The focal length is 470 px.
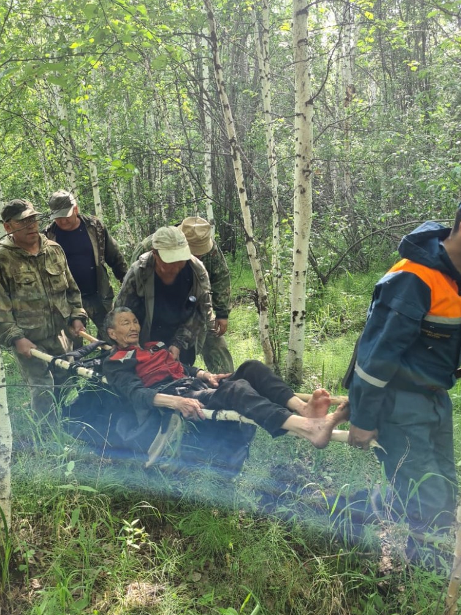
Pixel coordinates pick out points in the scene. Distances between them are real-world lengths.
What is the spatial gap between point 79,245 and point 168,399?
2.41 metres

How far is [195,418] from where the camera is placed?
9.09ft

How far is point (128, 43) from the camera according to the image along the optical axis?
266 centimetres

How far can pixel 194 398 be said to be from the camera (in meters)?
2.98

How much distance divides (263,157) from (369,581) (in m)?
10.3

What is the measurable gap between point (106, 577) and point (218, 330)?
99.0 inches

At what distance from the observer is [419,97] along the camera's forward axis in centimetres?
890

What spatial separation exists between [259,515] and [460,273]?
1775 mm

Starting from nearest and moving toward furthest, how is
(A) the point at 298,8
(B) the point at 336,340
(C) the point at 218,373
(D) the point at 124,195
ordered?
(A) the point at 298,8, (C) the point at 218,373, (B) the point at 336,340, (D) the point at 124,195

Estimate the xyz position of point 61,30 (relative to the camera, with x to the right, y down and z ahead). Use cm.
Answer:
(-122, -199, 335)

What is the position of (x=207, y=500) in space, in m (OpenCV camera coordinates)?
(-0.15, 1.21, 2.93)

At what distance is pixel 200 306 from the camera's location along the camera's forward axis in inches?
154

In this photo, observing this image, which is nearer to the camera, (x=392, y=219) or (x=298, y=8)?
(x=298, y=8)

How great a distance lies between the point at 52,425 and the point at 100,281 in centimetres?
177

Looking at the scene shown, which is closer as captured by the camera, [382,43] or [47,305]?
[47,305]

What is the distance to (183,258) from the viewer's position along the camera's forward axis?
11.6 ft

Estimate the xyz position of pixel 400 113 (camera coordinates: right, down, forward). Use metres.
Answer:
(3.49, -4.00, 9.81)

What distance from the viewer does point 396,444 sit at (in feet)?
7.75

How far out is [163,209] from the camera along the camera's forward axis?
974 cm

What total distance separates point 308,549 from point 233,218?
29.6 ft

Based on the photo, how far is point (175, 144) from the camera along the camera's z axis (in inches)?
278

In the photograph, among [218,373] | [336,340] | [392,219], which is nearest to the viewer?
[218,373]

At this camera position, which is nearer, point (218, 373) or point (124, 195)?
point (218, 373)
